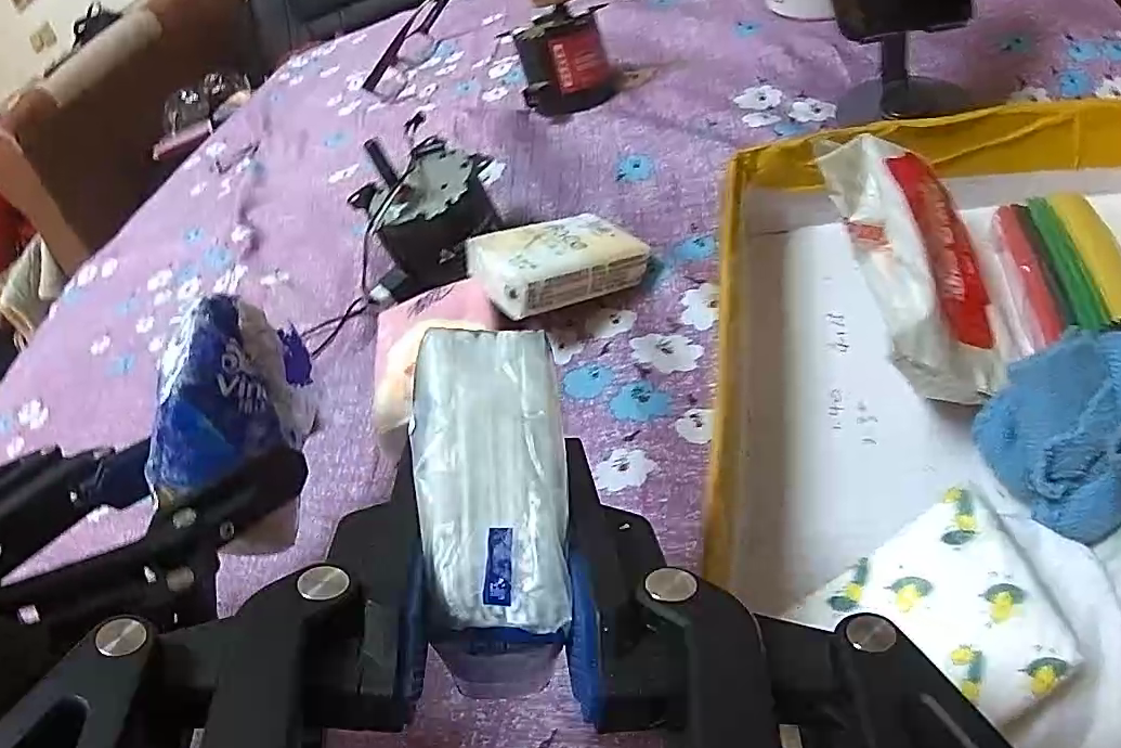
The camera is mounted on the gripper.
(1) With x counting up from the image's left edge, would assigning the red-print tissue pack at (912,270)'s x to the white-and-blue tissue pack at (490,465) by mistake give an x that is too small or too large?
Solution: too large
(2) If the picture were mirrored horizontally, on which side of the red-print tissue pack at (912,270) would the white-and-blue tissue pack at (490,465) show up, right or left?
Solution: right
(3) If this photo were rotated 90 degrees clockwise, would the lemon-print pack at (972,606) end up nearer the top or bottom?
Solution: bottom
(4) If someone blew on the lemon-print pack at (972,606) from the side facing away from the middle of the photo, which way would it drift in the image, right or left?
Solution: left
